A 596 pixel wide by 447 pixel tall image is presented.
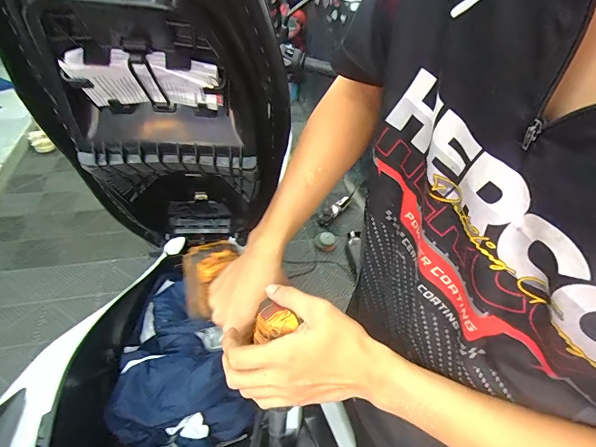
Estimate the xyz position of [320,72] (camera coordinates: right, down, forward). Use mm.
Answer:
(52, -348, 842)

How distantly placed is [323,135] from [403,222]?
146 mm

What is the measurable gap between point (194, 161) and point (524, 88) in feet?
1.428

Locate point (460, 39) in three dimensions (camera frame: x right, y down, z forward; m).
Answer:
(0.108, -0.122, 0.243)

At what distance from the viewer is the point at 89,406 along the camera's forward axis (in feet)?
2.005

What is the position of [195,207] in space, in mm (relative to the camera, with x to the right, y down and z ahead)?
(-252, -39, 899)

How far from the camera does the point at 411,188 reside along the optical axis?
328 millimetres

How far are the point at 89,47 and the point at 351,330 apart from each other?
0.373m

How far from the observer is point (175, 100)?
468mm

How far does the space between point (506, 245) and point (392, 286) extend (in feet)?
0.495

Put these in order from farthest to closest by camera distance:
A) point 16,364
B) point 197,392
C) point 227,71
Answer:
point 16,364 → point 197,392 → point 227,71

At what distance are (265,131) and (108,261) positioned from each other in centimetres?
147.6

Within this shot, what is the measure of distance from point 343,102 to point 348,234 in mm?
1462

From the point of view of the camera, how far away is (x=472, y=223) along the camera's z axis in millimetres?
253

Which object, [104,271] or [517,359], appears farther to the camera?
[104,271]

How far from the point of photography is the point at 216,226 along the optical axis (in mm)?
910

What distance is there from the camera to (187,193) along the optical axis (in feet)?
2.842

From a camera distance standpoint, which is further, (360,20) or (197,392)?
(197,392)

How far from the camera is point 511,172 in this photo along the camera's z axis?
223 mm

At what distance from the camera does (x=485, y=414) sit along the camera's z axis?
0.919 feet

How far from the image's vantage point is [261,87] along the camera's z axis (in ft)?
1.549

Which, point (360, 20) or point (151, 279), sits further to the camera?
point (151, 279)

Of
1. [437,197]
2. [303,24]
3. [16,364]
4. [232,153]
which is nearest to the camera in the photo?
[437,197]
